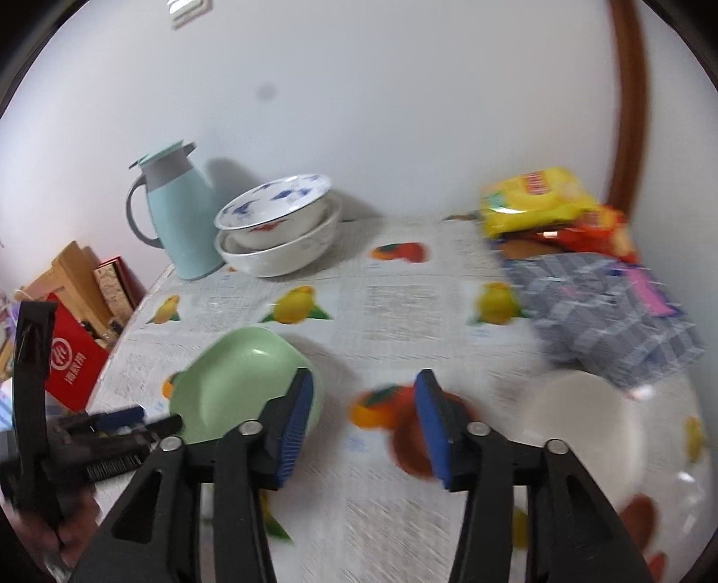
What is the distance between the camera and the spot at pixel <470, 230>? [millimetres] 423 mm.
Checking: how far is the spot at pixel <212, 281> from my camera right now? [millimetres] Somewhere near 411 mm.
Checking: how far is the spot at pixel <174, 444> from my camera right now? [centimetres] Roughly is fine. Roughly 6 cm from the viewpoint.
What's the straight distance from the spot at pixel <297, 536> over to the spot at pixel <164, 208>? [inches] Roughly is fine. Straight line: 18 in.
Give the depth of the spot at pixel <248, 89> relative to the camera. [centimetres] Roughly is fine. It's 33 cm away.
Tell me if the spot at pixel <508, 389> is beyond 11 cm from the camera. Yes
